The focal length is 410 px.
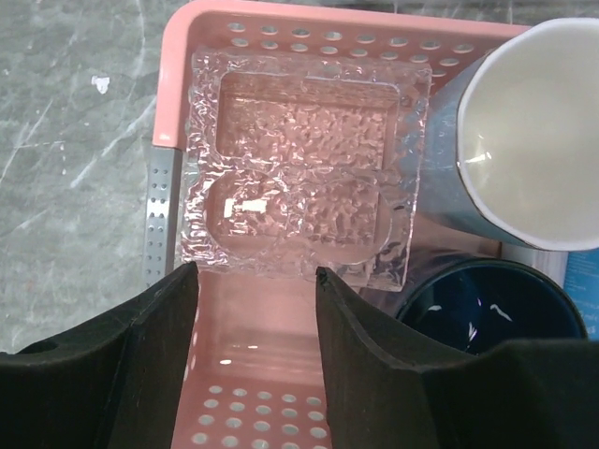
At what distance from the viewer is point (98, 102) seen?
0.823 ft

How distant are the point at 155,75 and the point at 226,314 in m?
0.160

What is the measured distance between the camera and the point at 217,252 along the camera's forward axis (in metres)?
0.184

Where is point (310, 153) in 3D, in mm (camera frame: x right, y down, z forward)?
(6, -44, 256)

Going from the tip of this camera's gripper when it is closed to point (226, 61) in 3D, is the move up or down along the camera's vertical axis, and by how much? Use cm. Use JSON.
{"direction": "up", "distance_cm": 8.9}

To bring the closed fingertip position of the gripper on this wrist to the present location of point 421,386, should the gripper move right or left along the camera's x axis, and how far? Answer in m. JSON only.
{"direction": "right", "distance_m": 0.030}

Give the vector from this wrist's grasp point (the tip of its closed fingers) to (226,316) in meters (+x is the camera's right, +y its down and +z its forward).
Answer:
(-0.030, 0.042, 0.113)

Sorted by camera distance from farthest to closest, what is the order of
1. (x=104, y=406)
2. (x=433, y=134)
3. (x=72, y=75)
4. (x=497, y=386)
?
(x=72, y=75)
(x=433, y=134)
(x=104, y=406)
(x=497, y=386)

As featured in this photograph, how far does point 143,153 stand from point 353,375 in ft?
0.728

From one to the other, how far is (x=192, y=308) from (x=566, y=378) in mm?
119

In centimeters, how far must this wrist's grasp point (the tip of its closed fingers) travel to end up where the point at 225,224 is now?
5.1

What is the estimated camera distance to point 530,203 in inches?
7.79

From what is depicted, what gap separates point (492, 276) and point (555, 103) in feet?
0.267

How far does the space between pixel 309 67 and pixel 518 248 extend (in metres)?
0.165

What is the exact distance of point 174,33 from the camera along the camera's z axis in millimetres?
170

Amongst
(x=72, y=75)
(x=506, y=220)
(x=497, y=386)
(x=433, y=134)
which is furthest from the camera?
(x=72, y=75)

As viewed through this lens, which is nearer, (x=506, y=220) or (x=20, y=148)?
(x=506, y=220)

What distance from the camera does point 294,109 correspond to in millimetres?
253

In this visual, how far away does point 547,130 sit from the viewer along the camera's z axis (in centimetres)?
19.3

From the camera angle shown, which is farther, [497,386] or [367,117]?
[367,117]

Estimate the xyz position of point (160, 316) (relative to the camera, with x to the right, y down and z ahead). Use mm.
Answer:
(-34, 23, 97)

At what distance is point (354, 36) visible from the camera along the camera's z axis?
18.3 cm

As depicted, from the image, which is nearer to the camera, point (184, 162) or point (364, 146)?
point (184, 162)

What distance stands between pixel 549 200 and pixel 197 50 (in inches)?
6.71

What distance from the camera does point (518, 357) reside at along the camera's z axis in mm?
34

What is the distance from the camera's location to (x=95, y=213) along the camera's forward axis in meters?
0.255

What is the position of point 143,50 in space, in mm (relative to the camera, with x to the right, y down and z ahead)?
(-99, -111, 250)
